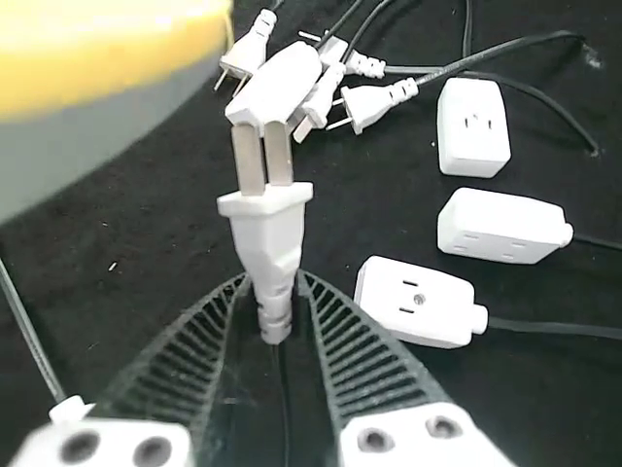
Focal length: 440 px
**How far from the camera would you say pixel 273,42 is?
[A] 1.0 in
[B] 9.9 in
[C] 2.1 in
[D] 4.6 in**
B

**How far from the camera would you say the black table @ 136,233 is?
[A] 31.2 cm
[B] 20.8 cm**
B

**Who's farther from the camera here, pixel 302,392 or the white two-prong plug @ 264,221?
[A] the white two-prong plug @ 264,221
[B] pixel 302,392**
B

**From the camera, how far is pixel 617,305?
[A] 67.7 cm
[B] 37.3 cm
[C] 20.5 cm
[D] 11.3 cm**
C

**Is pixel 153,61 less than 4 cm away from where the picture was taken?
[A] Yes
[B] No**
B

